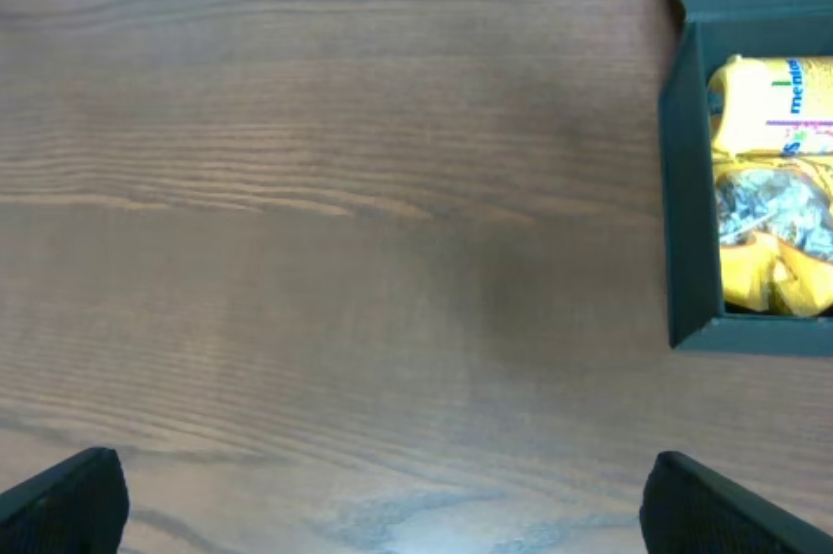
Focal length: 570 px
[request] how much to nudge the hand left or right for the box at (764, 11)
[reply] Right by 8.6in
[request] Tell me whether the box at (764, 11) is above or below the gripper axis in the wrist view, and how far.
[reply] Up by 2.7in
[request] Going 6in along the direction the fingers point: short of the box at (764, 11) still?
[reply] Yes
